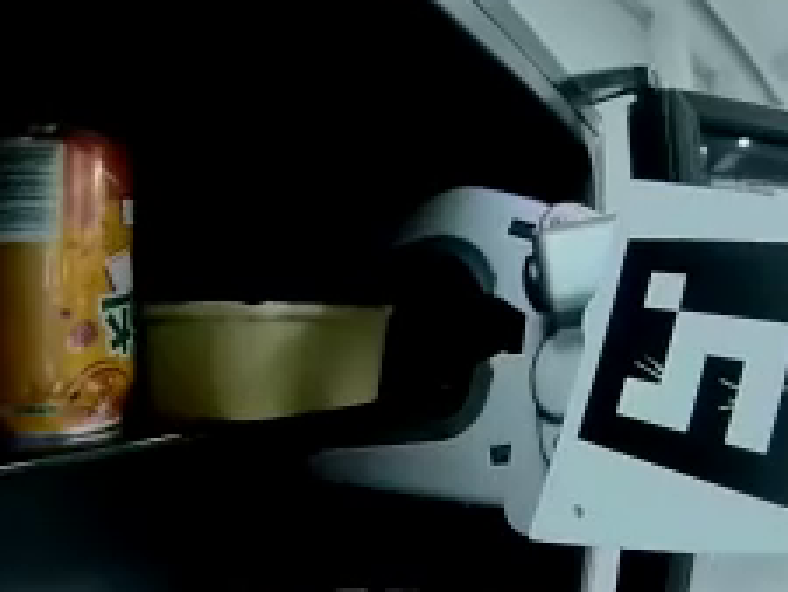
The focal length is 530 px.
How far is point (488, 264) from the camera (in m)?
0.18
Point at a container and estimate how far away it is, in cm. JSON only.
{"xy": [257, 359], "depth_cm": 19.9}
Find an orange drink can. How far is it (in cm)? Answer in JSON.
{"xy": [61, 281], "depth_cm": 16.2}
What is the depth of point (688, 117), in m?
0.25
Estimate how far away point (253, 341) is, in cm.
19.7
